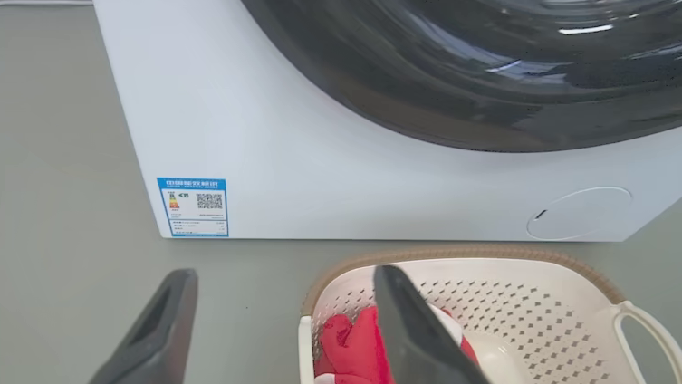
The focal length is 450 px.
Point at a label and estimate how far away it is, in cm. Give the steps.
Pixel: (191, 194)
Edges: (165, 207), (226, 207)
Span in the image = 226 − 165 = 61 px
Real span ≈ 6.5 cm
Distance = focal length × real span / span in the image = 450 × 6.5 / 61 = 48.0 cm
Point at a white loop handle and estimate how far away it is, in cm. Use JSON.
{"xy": [626, 310], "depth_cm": 36.6}
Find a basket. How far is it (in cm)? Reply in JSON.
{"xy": [522, 293], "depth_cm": 42.7}
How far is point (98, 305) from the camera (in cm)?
49.3
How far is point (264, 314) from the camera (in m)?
0.499
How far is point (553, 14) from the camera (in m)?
0.289
